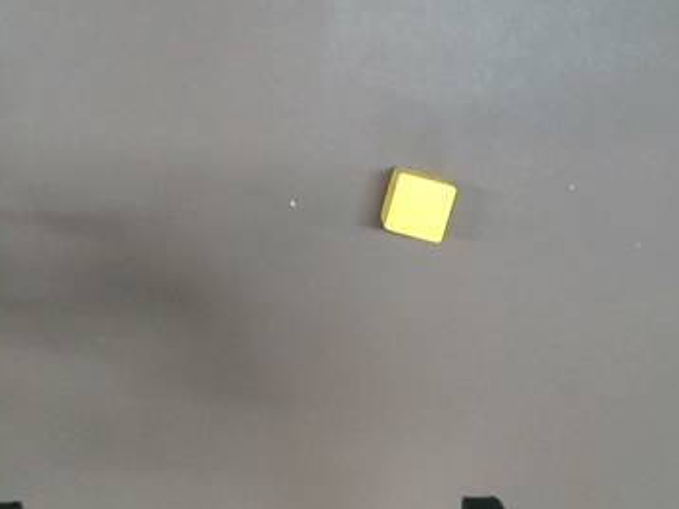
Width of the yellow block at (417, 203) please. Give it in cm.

5.4

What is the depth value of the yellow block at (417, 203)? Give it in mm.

619

